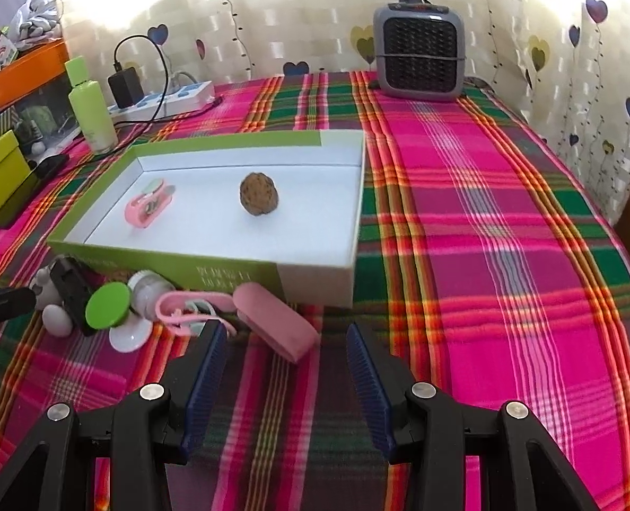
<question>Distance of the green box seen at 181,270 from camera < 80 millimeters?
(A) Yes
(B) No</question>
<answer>(B)</answer>
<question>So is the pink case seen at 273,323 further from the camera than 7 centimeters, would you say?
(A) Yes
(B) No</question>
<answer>(A)</answer>
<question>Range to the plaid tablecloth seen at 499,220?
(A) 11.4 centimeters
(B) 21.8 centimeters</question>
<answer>(B)</answer>
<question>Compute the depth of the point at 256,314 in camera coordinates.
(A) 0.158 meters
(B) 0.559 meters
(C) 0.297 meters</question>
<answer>(A)</answer>
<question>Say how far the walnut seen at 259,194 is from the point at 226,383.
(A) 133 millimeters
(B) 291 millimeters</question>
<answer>(A)</answer>
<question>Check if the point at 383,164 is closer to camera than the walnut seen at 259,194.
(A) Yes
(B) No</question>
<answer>(B)</answer>
